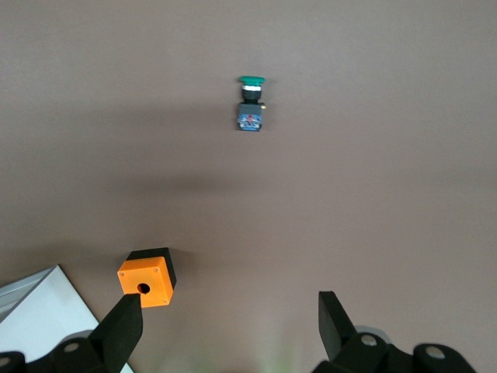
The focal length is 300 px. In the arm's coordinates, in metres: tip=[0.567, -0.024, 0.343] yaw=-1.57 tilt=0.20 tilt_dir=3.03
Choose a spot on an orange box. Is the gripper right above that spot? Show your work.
Orange box: pixel (145, 276)
Where the gripper would land: (246, 157)
Offset right in the image ~ -0.169 m
Offset up in the image ~ -0.187 m
Image right, in the arm's axes = (cos(yaw), sin(yaw)) = (cos(-1.57), sin(-1.57)) = (0.001, -1.000)
Image up, in the arm's axes = (-sin(yaw), cos(yaw)) = (1.000, 0.001)
Move = offset right * image right + offset up * image up = -0.169 * (0.001, -1.000) + (-0.187) * (1.000, 0.001) = (-0.187, 0.169) m
Target = tip + move = (0.567, -0.024) + (-0.187, 0.169) = (0.380, 0.145) m
Length of the move = sqrt((-0.187)**2 + 0.169**2) = 0.252 m
Lined up (within 0.02 m)? 0.252 >= 0.02, so no
